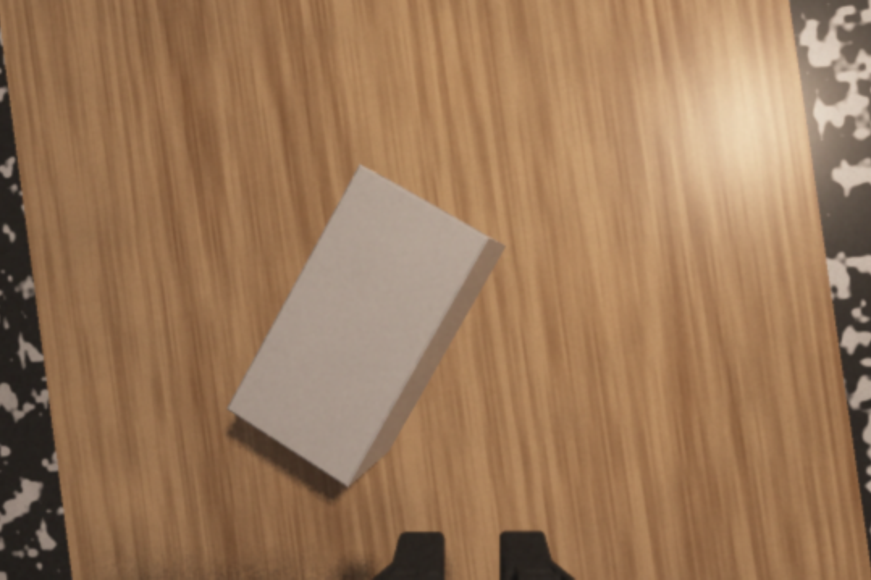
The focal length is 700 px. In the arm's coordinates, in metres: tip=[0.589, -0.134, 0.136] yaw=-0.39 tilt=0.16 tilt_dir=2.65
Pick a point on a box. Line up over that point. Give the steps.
Box: at (364, 327)
Going straight down, the gripper lands at: (517, 449)
Offset right in the picture: about -0.041 m
Offset up in the picture: about 0.046 m
Picture right, in the arm's axes = (cos(yaw), sin(yaw)) = (cos(-0.39), sin(-0.39)) = (0.925, -0.380)
Picture up, in the arm's axes = (-sin(yaw), cos(yaw)) = (0.380, 0.925)
Move = offset right * picture right + offset up * picture up = -0.041 * (0.925, -0.380) + 0.046 * (0.380, 0.925) = (-0.020, 0.058) m
Goal = tip + move = (0.589, -0.134) + (-0.020, 0.058) = (0.569, -0.076) m
Length of the move = sqrt((-0.020)^2 + 0.058^2) = 0.061 m
Lined up already (within 0.02 m)? 0.061 >= 0.02, so no
